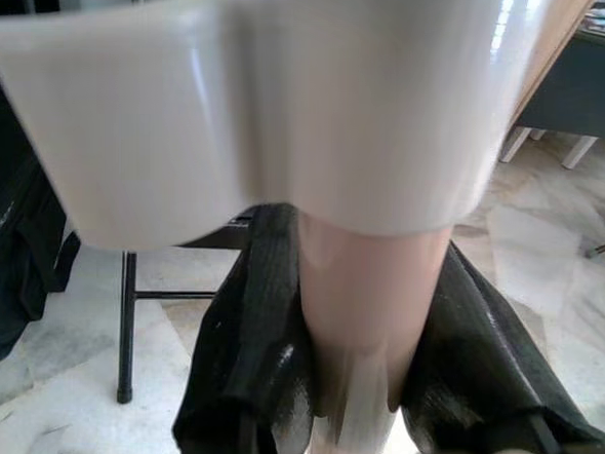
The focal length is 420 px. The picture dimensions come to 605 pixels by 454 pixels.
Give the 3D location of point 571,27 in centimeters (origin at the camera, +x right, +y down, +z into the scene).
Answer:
(53.4, -39.6, 82.5)

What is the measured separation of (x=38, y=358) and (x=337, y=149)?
0.80 metres

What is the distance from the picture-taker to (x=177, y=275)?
0.87m

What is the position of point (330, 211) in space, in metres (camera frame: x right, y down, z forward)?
(0.005, -0.002, 0.065)

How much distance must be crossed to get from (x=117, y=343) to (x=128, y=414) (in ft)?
0.43

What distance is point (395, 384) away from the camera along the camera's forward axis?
65mm

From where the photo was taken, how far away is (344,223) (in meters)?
0.06

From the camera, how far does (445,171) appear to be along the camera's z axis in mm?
59

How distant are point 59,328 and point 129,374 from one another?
0.18 meters

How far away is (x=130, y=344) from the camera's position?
632 millimetres

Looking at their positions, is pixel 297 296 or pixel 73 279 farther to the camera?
pixel 73 279

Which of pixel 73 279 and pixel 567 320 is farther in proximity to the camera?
pixel 567 320

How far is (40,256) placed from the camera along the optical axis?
0.68 meters

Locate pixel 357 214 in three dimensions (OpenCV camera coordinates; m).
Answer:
(0.008, -0.002, 0.063)

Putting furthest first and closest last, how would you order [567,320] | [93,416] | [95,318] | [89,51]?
1. [567,320]
2. [95,318]
3. [93,416]
4. [89,51]

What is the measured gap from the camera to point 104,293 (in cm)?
80.1

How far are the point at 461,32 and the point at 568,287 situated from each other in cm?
120.5

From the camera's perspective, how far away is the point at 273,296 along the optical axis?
62mm

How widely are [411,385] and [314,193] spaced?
0.04 meters

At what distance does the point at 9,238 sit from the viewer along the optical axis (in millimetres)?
584

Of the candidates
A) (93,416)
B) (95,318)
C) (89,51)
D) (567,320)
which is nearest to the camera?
(89,51)

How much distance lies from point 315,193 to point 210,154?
17 millimetres
